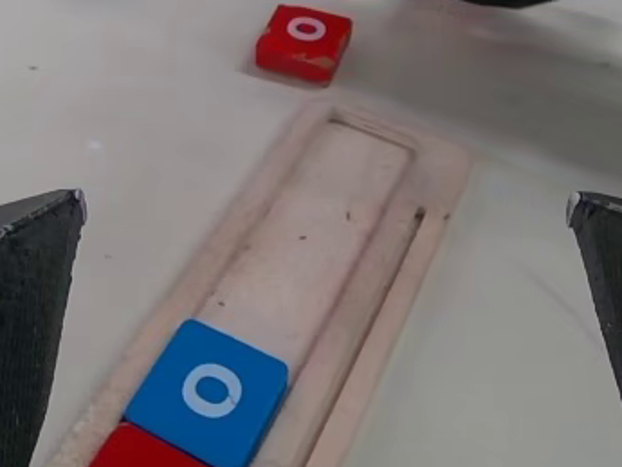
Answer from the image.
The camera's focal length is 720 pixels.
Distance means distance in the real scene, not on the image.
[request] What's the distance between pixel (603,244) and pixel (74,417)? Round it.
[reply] 5 in
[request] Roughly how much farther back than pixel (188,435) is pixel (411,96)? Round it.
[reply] 3 in
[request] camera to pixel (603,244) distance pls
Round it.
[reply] 4 in
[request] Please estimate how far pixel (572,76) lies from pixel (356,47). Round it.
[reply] 3 in
